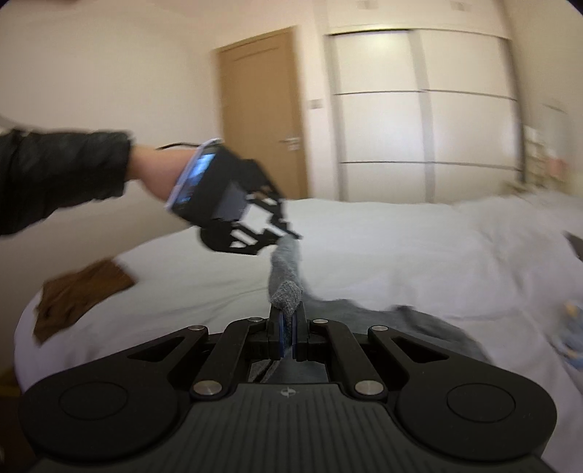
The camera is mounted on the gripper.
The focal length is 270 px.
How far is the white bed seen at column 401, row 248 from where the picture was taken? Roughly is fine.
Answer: 79 cm
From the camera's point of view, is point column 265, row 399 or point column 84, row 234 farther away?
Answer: point column 84, row 234
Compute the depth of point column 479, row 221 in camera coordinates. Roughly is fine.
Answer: 88 cm
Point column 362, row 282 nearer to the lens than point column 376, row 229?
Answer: yes
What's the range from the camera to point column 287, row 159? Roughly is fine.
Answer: 257 cm
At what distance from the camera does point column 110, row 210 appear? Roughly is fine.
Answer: 167 cm
